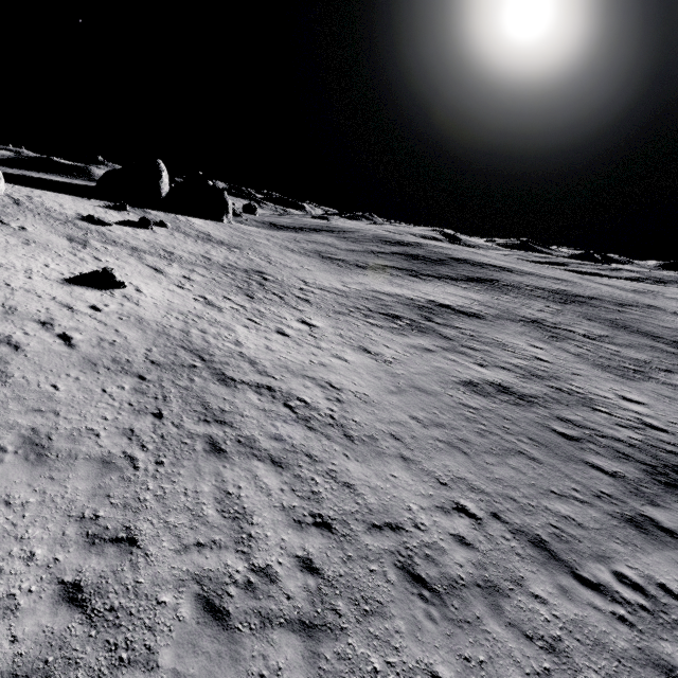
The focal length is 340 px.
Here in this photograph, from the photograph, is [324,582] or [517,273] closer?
[324,582]

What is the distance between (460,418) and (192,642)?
39.0 feet

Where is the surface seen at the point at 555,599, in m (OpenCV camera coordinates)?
(4.97, 5.97, 7.78)

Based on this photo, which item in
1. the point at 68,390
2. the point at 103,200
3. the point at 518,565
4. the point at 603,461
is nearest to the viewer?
the point at 518,565

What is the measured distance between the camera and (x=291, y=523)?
8016 mm

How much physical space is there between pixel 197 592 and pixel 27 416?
21.3ft

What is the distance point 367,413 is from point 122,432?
8125mm

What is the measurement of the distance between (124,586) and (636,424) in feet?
70.9

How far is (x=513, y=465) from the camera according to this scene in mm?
12164

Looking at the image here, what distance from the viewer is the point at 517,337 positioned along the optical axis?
93.6 ft

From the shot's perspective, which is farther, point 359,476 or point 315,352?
point 315,352

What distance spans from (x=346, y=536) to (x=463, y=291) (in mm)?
40709

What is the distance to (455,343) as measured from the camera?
2442 centimetres

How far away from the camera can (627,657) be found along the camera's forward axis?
6.91 metres

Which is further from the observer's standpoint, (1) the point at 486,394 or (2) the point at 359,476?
(1) the point at 486,394

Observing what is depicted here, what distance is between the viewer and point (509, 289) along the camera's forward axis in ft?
159

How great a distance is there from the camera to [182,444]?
9375mm

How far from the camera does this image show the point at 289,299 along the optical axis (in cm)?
2664

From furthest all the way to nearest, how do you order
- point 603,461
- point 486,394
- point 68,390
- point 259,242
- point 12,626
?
1. point 259,242
2. point 486,394
3. point 603,461
4. point 68,390
5. point 12,626

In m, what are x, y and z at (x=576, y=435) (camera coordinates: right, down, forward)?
(10.50, 4.28, 14.96)

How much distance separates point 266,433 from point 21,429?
604 cm

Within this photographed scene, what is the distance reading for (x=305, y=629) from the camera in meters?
6.11

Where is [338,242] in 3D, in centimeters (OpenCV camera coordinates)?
(-12, -2116, 7400)
